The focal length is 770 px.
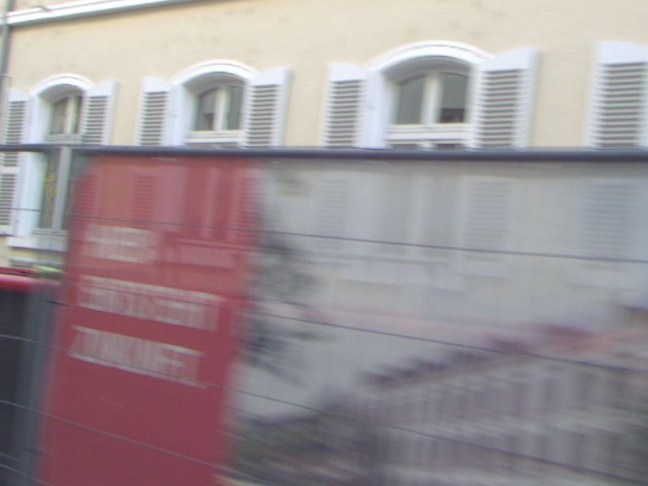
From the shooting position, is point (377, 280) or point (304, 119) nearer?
point (377, 280)

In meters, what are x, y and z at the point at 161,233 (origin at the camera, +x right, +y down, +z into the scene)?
(-0.58, -0.03, 2.85)

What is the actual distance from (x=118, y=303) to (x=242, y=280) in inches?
23.7

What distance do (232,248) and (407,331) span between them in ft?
2.38

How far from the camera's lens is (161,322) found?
2.79 meters

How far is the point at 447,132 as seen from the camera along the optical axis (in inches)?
297

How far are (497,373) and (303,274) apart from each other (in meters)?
0.70

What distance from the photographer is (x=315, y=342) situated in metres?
2.41

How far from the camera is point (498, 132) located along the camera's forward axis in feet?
23.0

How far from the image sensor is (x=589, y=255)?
1917 millimetres

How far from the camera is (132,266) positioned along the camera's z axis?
2932 millimetres

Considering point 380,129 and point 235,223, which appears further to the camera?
point 380,129

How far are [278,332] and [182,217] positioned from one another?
0.59m

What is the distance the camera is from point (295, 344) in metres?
2.45

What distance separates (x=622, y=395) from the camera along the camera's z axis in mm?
1812

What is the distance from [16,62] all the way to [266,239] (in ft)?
34.1

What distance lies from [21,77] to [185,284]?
9927 mm

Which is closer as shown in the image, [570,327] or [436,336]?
[570,327]

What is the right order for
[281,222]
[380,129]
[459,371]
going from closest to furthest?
1. [459,371]
2. [281,222]
3. [380,129]

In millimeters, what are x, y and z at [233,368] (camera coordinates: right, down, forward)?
(-298, 403, 2577)

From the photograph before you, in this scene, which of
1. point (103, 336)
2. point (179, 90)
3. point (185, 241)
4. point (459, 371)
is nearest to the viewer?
point (459, 371)

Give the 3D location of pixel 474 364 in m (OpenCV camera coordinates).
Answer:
(0.41, 0.32, 2.07)

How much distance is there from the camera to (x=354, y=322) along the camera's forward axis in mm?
2335
